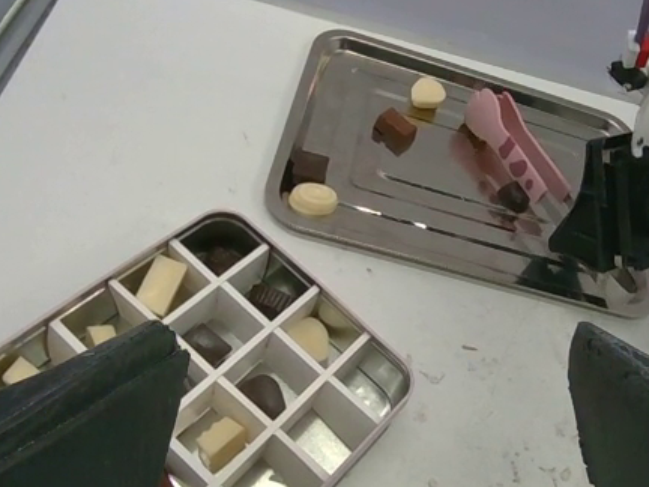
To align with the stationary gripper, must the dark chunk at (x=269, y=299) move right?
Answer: yes
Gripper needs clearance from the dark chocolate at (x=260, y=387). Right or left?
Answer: right
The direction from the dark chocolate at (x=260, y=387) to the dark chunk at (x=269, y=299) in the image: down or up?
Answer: up
